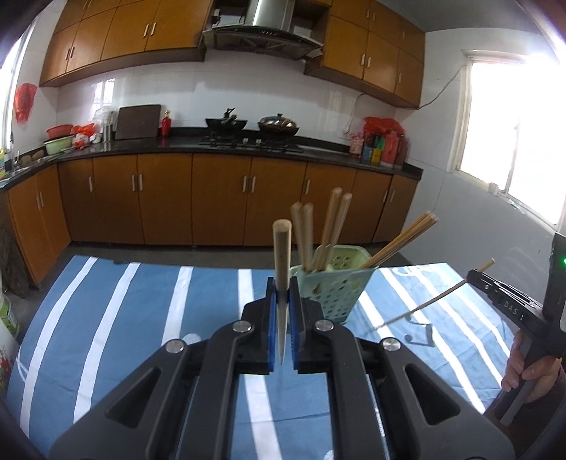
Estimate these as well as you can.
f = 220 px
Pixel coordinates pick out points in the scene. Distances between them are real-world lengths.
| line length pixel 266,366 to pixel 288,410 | 0.26 m |
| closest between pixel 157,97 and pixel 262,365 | pixel 262,365 |
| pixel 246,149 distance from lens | 1.30 m |
